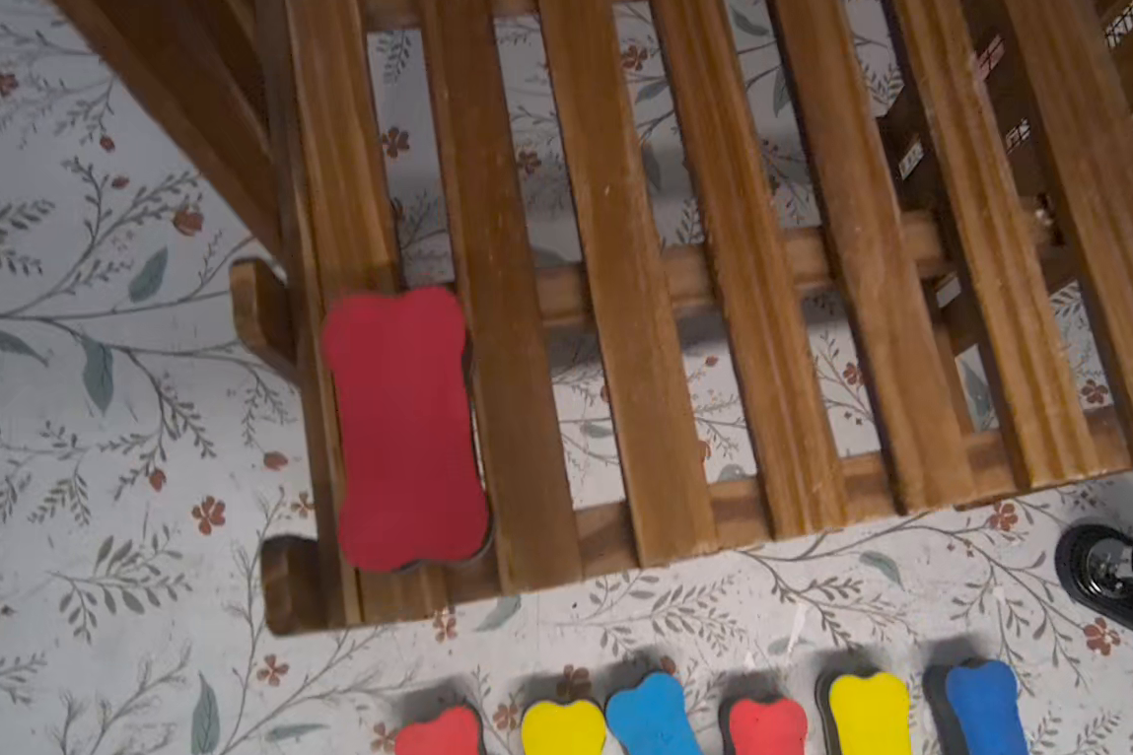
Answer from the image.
> Can you tell me which is farther away, the red eraser at [416, 514] or the blue eraser at [646, 712]?
blue eraser
> Am I right that the red eraser at [416, 514] is wider than 70 mm? Yes or no?
No.
> Figure out the length of the red eraser at [416, 514]. Use millimetres. Number only.
67
